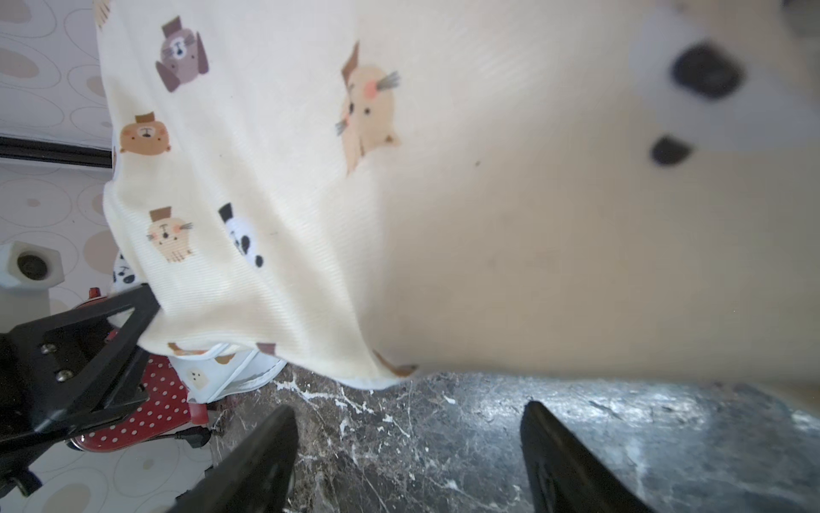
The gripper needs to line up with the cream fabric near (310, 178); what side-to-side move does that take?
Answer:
It's 0.043 m to the left.
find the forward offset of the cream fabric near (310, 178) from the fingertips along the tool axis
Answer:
About 0.064 m along the axis.
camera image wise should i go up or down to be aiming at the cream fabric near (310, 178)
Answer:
Move up in the image.
